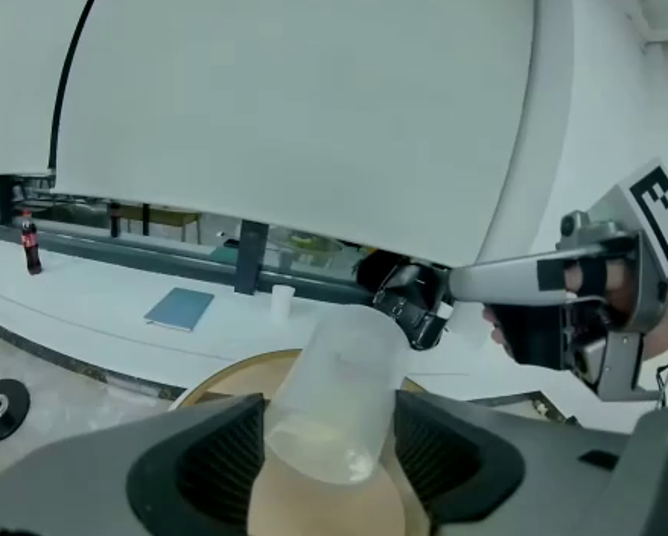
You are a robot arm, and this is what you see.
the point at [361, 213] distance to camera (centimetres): 74.7
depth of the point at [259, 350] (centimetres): 58.6
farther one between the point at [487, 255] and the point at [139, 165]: point at [487, 255]
